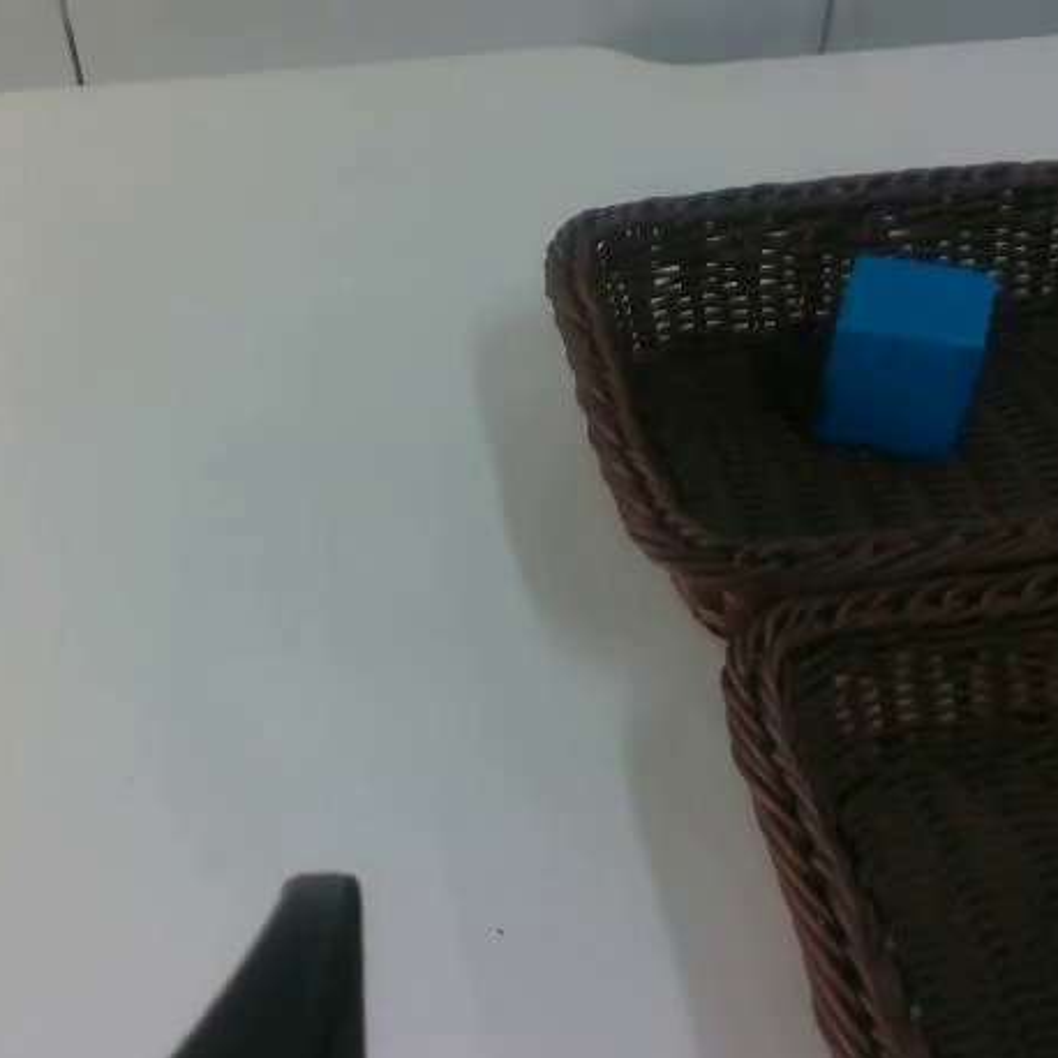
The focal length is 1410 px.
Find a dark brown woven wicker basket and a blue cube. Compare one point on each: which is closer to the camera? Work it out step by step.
Dark brown woven wicker basket: pixel (694, 301), depth ≈ 55.6 cm
Blue cube: pixel (913, 317), depth ≈ 49.5 cm
Compare the depths: 49.5 < 55.6
Answer: blue cube
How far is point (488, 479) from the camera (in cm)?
54.8
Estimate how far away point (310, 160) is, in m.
0.69
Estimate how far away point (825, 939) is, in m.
0.36
